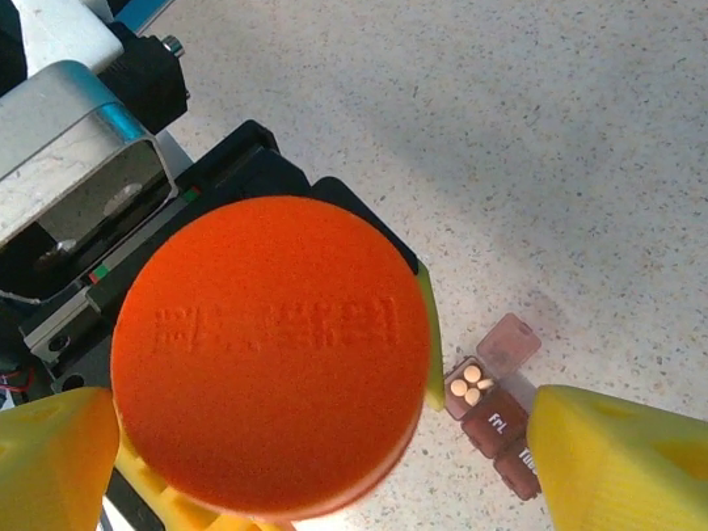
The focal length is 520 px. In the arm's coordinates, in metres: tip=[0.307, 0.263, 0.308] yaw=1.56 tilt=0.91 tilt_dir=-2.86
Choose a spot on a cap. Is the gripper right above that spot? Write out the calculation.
Cap: pixel (266, 354)
Going straight down, the gripper lands at: (321, 412)
Offset right in the image ≈ 0.000 m
Offset up in the image ≈ 0.007 m
Image right, in the arm's axes = (cos(yaw), sin(yaw)) = (cos(1.56), sin(1.56)) = (0.011, 1.000)
Image up, in the arm's axes = (-sin(yaw), cos(yaw)) = (-1.000, 0.011)
Move = offset right × image right + offset up × image up = 0.000 × (0.011, 1.000) + 0.007 × (-1.000, 0.011) = (-0.007, 0.000) m
Goal = tip + move = (0.307, 0.263) + (-0.007, 0.000) = (0.300, 0.263) m
Distance to move = √((-0.007)² + 0.000²) = 0.007 m
Lined up (within 0.02 m)? 0.007 < 0.02, so yes
